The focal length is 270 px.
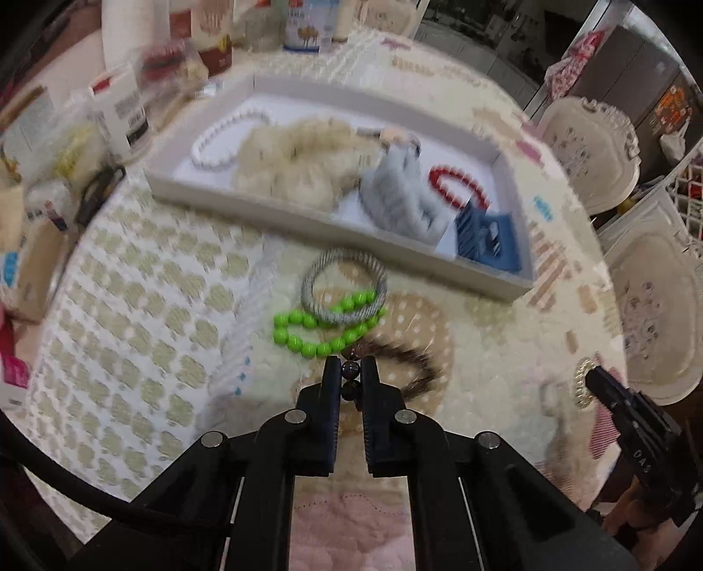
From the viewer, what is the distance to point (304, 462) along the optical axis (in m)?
0.07

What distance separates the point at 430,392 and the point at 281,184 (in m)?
0.17

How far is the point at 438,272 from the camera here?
0.647 feet

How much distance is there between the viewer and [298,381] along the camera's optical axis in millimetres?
157

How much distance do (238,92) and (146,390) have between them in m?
0.32

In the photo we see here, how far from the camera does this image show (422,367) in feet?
0.58

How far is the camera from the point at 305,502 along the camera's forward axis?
127 mm

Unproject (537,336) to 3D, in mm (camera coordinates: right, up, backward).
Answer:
(176, -39, -211)

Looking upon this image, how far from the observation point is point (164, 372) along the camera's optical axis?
0.14 m

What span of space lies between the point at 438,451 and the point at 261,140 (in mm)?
213

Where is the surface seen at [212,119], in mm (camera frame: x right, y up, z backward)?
(-149, 188, -216)

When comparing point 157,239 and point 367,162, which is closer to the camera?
point 157,239

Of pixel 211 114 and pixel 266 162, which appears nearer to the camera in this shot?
pixel 266 162

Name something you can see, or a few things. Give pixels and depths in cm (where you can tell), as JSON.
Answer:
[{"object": "white bead bracelet", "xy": [220, 141]}, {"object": "green bead bracelet", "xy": [308, 323]}, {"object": "cream scrunchie", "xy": [290, 163], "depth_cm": 17.8}, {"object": "dark brown bead bracelet", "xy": [352, 371]}, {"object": "white box", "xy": [308, 220], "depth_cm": 17.2}, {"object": "grey woven bangle", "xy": [345, 290]}]

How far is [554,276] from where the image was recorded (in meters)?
0.25

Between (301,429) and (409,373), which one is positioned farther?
(409,373)

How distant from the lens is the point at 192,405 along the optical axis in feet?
0.44

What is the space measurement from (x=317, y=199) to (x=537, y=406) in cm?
24.8
